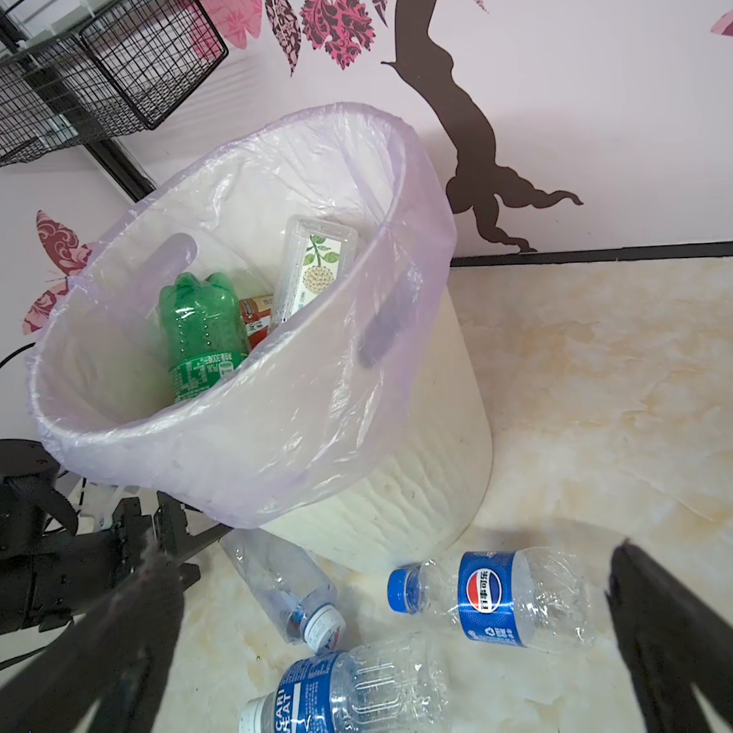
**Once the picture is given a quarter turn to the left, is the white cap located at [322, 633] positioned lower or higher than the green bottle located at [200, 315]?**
higher

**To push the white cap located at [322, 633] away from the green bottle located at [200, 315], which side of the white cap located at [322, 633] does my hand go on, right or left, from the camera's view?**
left

